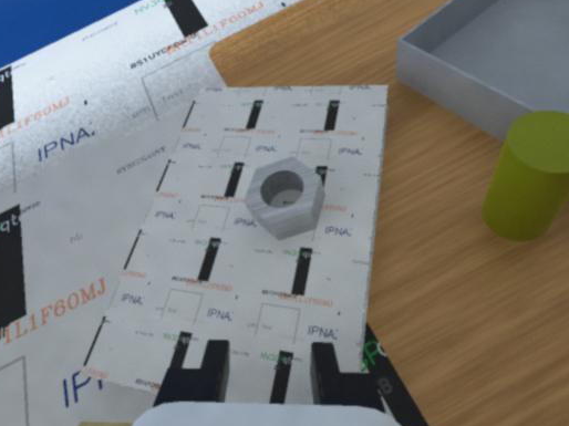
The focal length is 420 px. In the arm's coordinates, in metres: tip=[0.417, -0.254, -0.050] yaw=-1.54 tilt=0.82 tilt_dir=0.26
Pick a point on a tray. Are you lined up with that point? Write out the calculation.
Tray: at (533, 44)
Going straight down, the gripper lands at: (279, 365)
Error right in the image ≈ 0.174 m
Error up in the image ≈ 0.208 m
Image right, in the arm's axes = (cos(yaw), sin(yaw)) = (cos(-1.54), sin(-1.54)) = (0.031, -1.000)
Image up, in the arm's axes = (-sin(yaw), cos(yaw)) = (1.000, 0.031)
Move = error right · image right + error up · image up = 0.174 · (0.031, -1.000) + 0.208 · (1.000, 0.031) = (0.213, -0.168) m
New position = tip + move = (0.417, -0.254) + (0.213, -0.168) = (0.630, -0.422) m
Length of the move = √(0.213² + (-0.168)²) = 0.271 m
Lined up (within 0.02 m)? 0.271 ≥ 0.02, so no
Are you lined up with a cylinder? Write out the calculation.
Cylinder: at (537, 173)
Going straight down, the gripper lands at: (279, 365)
Error right in the image ≈ 0.120 m
Error up in the image ≈ 0.065 m
Image right, in the arm's axes = (cos(yaw), sin(yaw)) = (cos(-1.54), sin(-1.54)) = (0.031, -1.000)
Image up, in the arm's axes = (-sin(yaw), cos(yaw)) = (1.000, 0.031)
Move = error right · image right + error up · image up = 0.120 · (0.031, -1.000) + 0.065 · (1.000, 0.031) = (0.069, -0.118) m
New position = tip + move = (0.417, -0.254) + (0.069, -0.118) = (0.486, -0.372) m
Length of the move = √(0.069² + (-0.118)²) = 0.137 m
Lined up (within 0.02 m)? 0.137 ≥ 0.02, so no
